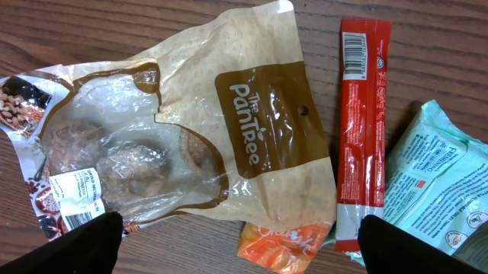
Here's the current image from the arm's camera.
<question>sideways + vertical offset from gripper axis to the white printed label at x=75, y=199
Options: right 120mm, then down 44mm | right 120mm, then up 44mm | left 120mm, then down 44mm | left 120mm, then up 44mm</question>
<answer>left 120mm, then down 44mm</answer>
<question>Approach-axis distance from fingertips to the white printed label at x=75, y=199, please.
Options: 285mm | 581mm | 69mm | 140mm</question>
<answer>69mm</answer>
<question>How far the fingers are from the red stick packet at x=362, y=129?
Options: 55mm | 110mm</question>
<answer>110mm</answer>
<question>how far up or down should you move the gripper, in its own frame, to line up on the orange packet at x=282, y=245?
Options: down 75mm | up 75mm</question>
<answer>down 75mm</answer>
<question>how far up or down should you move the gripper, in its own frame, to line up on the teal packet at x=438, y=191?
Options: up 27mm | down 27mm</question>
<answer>down 27mm</answer>
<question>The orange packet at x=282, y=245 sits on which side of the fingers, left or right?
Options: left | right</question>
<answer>right</answer>
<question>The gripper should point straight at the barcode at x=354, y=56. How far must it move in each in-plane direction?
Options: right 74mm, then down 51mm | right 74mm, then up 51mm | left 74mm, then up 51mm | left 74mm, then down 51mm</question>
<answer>right 74mm, then up 51mm</answer>
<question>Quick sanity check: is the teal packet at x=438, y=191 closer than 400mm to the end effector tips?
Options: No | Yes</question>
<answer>Yes</answer>
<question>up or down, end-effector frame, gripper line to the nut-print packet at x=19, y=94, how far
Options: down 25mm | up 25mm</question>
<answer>up 25mm</answer>
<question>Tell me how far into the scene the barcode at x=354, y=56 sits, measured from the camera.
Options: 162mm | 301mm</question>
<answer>162mm</answer>
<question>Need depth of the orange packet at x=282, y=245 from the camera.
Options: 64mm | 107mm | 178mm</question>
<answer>178mm</answer>
